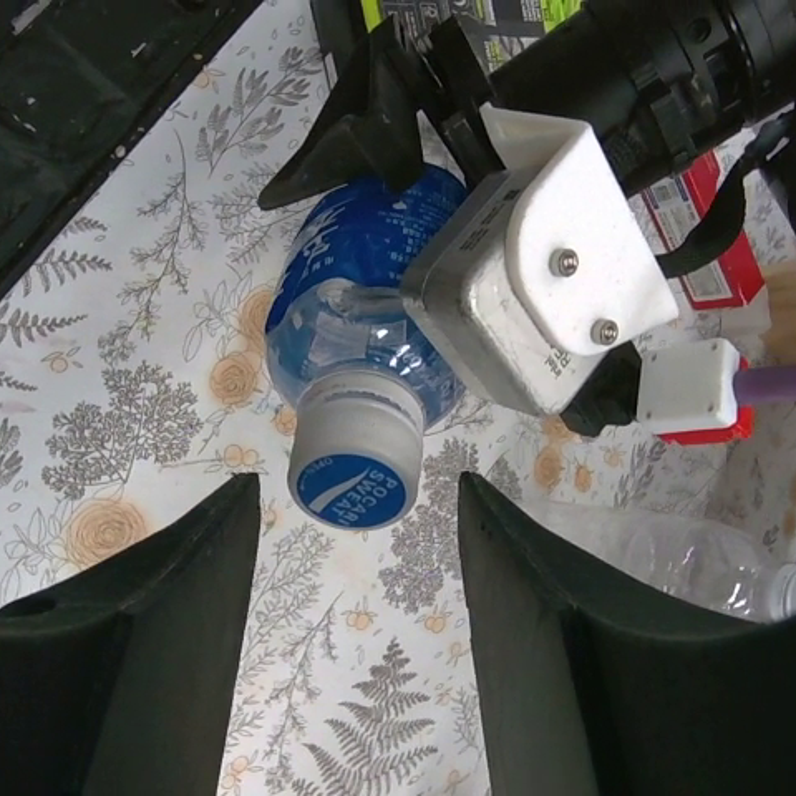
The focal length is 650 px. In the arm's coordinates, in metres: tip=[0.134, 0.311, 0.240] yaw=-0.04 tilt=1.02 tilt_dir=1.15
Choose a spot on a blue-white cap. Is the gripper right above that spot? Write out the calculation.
Blue-white cap: at (355, 471)
Where the gripper would land: (357, 489)
Gap right in the picture ≈ -0.005 m
Gap up in the picture ≈ 0.004 m
Picture right, in the arm's axes = (cos(yaw), sin(yaw)) = (cos(-0.04), sin(-0.04)) = (0.999, -0.040)
Picture up, in the arm's axes = (-sin(yaw), cos(yaw)) = (0.040, 0.999)
Move = gap right × picture right + gap up × picture up = -0.005 × (0.999, -0.040) + 0.004 × (0.040, 0.999) = (-0.005, 0.004) m
Goal = tip + move = (0.134, 0.311) + (-0.005, 0.004) = (0.129, 0.315) m
Distance to move = √((-0.005)² + 0.004²) = 0.006 m
Lined up (within 0.02 m)? 0.006 < 0.02, so yes
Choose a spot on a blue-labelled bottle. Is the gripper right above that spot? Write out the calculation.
Blue-labelled bottle: at (360, 282)
Where the gripper would land: (357, 489)
Gap right in the picture ≈ 0.007 m
Gap up in the picture ≈ 0.050 m
Picture right, in the arm's axes = (cos(yaw), sin(yaw)) = (cos(-0.04), sin(-0.04)) = (0.999, -0.040)
Picture up, in the arm's axes = (-sin(yaw), cos(yaw)) = (0.040, 0.999)
Move = gap right × picture right + gap up × picture up = 0.007 × (0.999, -0.040) + 0.050 × (0.040, 0.999) = (0.009, 0.050) m
Goal = tip + move = (0.134, 0.311) + (0.009, 0.050) = (0.143, 0.361) m
Distance to move = √(0.009² + 0.050²) = 0.051 m
Lined up (within 0.02 m)? 0.051 ≥ 0.02, so no
